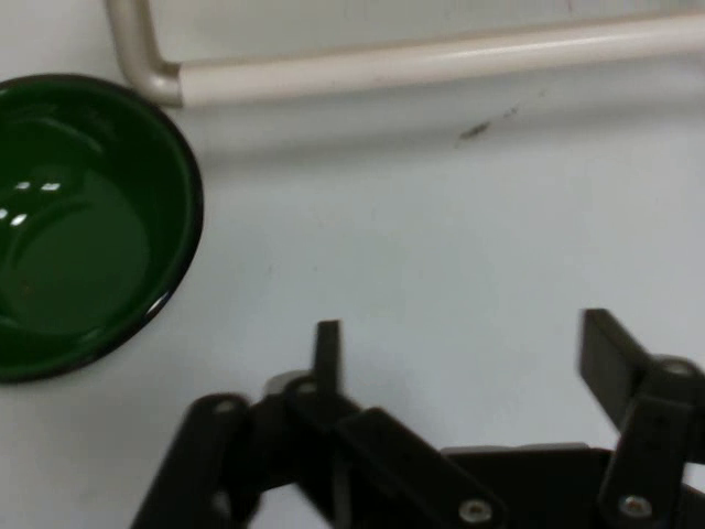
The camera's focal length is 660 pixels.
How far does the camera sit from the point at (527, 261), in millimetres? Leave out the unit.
341
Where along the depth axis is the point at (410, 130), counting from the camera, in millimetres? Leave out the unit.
370
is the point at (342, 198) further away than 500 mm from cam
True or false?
false
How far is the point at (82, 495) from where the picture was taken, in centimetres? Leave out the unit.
29.2
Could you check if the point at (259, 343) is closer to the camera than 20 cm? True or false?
false
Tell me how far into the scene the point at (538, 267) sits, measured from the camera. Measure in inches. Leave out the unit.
13.4
